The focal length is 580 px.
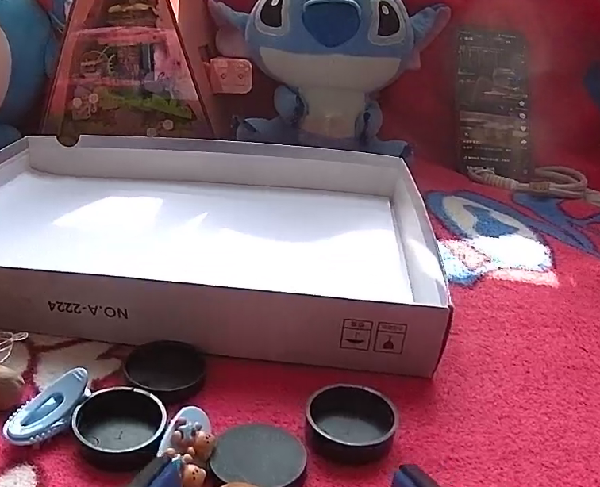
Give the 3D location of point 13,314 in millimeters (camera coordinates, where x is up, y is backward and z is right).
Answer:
(-29, -244, -129)

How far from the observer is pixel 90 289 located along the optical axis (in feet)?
0.77

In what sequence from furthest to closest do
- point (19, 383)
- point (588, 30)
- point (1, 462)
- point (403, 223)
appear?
point (588, 30) → point (403, 223) → point (19, 383) → point (1, 462)

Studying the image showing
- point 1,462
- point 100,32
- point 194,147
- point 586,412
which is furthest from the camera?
point 100,32

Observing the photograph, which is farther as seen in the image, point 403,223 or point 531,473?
point 403,223

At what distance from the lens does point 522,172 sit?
546 mm

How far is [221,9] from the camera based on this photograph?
0.55 metres

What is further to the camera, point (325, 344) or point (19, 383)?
point (325, 344)

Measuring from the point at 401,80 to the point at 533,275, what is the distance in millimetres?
298

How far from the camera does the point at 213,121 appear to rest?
1.735ft

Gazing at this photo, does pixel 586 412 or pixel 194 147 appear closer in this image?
pixel 586 412

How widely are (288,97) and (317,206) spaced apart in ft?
0.49

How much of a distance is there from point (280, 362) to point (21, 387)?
107 millimetres

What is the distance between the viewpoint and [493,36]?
566 millimetres

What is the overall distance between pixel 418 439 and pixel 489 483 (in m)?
0.03

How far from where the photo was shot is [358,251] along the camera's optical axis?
35.2 cm

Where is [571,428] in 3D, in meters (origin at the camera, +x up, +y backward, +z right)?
(-0.071, -0.213, 0.110)

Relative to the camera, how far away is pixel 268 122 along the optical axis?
517mm

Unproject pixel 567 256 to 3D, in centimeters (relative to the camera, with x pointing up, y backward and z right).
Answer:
(-0.4, -37.5, 18.1)

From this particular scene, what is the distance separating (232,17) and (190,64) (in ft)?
0.26

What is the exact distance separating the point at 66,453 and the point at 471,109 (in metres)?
0.50

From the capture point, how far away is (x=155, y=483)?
4.24 inches

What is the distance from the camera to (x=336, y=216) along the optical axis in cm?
40.2
